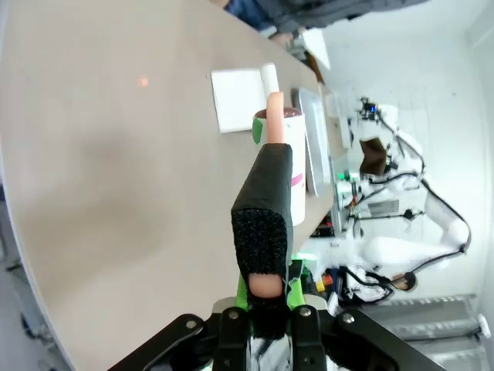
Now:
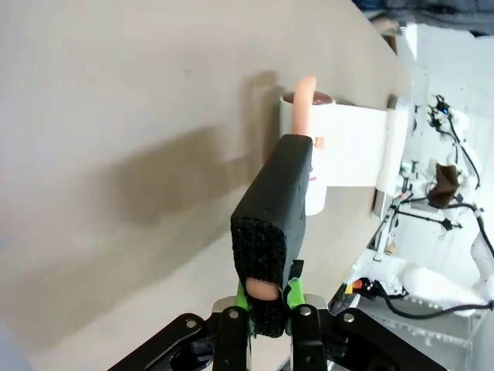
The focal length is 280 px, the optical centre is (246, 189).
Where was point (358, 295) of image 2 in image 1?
[334, 293]
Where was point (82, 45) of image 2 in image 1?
[61, 16]
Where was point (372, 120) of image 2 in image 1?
[250, 75]
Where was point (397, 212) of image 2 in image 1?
[357, 219]
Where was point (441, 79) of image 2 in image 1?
[369, 89]
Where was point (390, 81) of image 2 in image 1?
[290, 75]
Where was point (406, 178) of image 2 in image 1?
[353, 183]
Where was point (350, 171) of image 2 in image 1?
[244, 114]
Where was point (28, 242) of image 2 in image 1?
[25, 92]
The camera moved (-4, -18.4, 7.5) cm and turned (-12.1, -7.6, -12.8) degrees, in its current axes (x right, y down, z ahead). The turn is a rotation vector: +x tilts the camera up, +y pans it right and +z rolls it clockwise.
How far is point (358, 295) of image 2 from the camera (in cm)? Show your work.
Same point in image 1: (334, 293)
Lens distortion: too large to triangulate
Depth ≈ 132.2 cm
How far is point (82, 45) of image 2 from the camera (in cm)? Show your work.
Same point in image 1: (61, 16)
Lens distortion: too large to triangulate
Depth ≈ 9.9 cm
